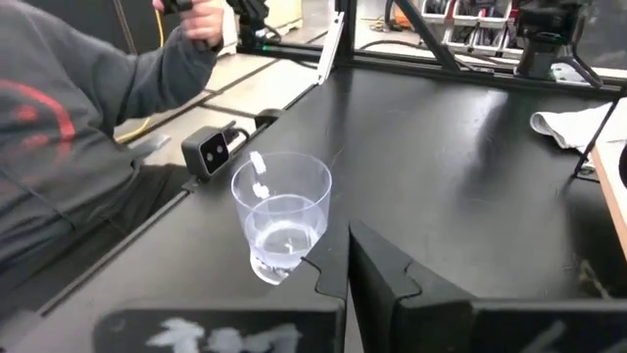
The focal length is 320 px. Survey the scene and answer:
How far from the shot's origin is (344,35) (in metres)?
0.650

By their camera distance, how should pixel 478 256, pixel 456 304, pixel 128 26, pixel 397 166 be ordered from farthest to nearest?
1. pixel 128 26
2. pixel 397 166
3. pixel 478 256
4. pixel 456 304

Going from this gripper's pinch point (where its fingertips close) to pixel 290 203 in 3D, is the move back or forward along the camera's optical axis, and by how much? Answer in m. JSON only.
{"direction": "forward", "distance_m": 0.161}

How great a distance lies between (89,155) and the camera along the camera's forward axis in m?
0.584

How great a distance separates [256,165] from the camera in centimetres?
25.4

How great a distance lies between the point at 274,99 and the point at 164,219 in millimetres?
2348

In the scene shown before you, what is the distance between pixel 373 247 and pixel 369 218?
24.1 cm

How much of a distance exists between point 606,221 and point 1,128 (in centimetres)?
76.3

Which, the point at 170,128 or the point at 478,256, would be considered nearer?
the point at 478,256

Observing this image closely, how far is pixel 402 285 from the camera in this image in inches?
2.43

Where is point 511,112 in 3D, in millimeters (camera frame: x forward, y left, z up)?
(494, -313, 104)

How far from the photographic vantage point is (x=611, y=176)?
0.294 metres

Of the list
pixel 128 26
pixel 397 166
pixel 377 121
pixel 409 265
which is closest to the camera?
pixel 409 265

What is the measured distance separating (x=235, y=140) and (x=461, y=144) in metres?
0.301

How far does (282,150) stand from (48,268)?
1.418 ft

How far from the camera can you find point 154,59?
685mm

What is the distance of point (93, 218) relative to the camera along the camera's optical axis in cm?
58.4

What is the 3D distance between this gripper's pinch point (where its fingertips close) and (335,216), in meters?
0.209

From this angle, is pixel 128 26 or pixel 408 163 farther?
pixel 128 26

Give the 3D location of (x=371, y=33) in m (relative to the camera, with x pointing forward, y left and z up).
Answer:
(3.215, -0.601, 1.476)

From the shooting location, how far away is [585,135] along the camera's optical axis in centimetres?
40.8

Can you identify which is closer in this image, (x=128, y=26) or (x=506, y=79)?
(x=506, y=79)

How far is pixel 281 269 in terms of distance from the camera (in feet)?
0.812

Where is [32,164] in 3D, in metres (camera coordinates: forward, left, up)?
(0.493, 0.441, 0.023)

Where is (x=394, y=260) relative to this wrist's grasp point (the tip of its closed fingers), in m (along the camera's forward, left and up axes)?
(-0.036, -0.008, 0.000)

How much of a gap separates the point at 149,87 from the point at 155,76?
29mm

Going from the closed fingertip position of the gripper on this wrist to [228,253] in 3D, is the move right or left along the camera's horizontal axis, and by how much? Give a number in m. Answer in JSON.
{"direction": "left", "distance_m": 0.086}
